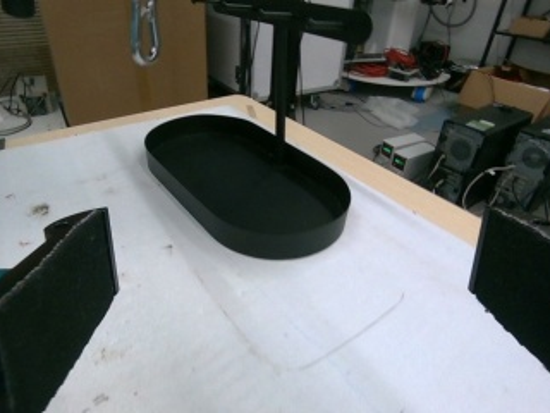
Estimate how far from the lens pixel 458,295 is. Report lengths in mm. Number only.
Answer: 319
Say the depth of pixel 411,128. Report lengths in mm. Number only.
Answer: 2400
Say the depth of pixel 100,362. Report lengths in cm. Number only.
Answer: 24.5
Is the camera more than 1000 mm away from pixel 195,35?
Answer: yep
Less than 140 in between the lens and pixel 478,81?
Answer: yep
